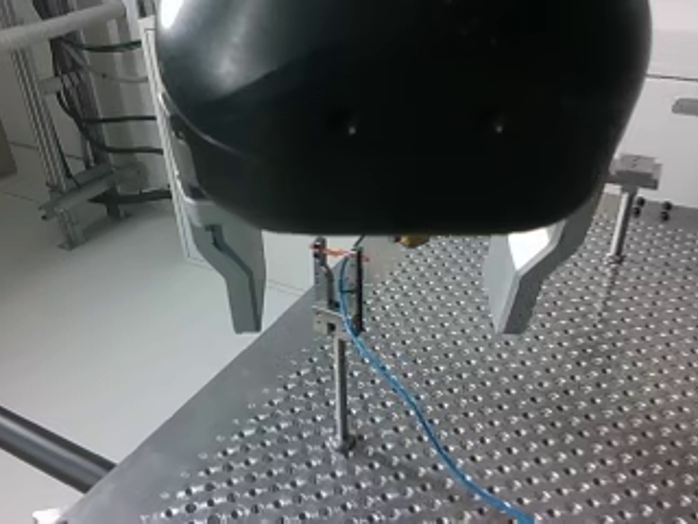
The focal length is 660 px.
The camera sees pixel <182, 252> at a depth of 85 in.
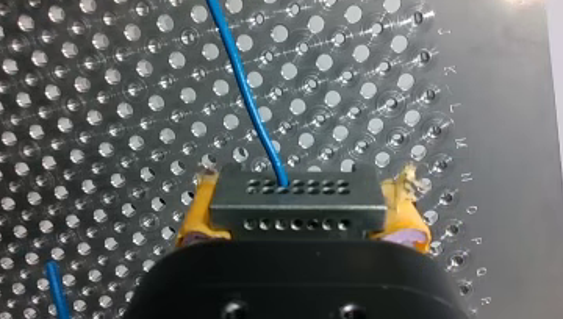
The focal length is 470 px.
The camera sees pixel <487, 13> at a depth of 9 in.
